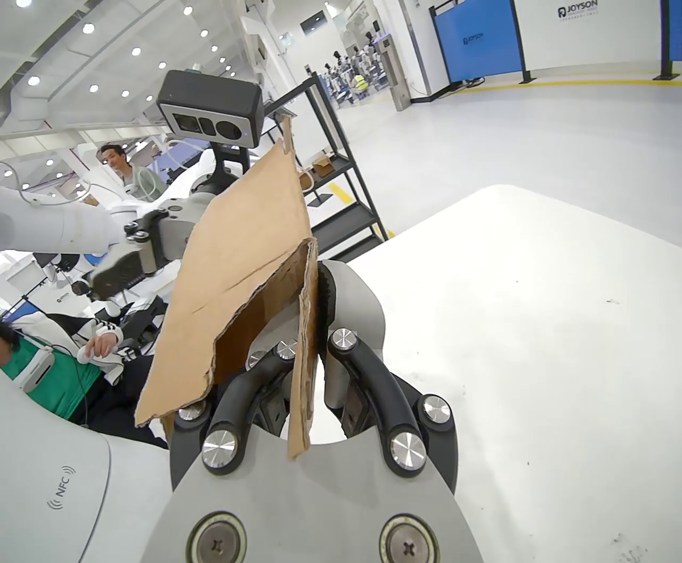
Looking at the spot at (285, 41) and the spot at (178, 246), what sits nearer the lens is the spot at (178, 246).
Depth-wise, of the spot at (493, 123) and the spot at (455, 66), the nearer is the spot at (493, 123).
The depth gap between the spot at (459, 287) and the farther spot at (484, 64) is 8.5 feet.
